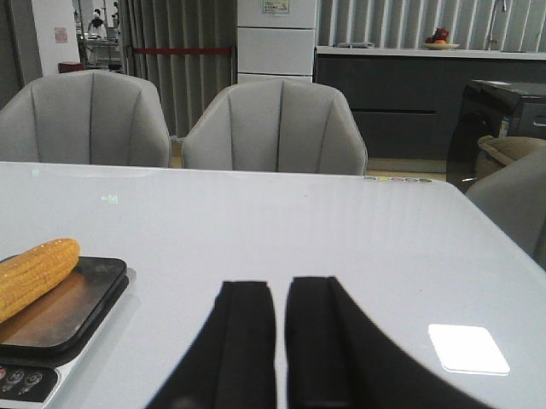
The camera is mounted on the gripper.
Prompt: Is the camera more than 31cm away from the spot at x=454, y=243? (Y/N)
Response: Y

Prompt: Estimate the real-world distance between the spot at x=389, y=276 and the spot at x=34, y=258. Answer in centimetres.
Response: 38.8cm

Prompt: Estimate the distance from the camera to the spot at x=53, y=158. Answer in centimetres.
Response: 114.8cm

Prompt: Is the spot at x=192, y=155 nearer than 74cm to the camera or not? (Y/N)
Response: N

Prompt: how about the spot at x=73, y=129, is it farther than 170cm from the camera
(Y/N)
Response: N

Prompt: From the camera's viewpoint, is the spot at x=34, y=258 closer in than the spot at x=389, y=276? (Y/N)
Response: Y

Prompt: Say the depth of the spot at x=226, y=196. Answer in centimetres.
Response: 75.6cm

